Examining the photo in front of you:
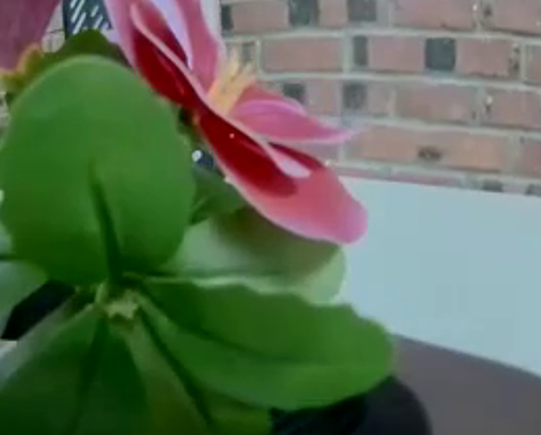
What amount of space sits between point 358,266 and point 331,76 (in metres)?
0.276

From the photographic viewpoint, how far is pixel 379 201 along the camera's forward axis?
0.415 meters

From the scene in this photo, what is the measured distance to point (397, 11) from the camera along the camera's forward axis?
38.9cm

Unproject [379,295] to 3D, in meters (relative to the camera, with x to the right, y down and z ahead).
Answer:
(0.080, 0.057, 0.251)

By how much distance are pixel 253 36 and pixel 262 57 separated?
0.109 ft

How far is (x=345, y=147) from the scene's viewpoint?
0.478 meters

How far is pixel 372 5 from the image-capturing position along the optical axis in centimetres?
39.0

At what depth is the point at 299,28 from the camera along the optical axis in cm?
41.5

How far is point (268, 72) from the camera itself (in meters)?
0.447

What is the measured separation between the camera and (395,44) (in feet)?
1.341

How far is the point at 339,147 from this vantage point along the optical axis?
479 millimetres

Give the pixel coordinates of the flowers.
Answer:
[118, 222]

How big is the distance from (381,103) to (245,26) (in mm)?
219

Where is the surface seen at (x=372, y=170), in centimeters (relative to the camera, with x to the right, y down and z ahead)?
(14.7, -6.2, 48.4)
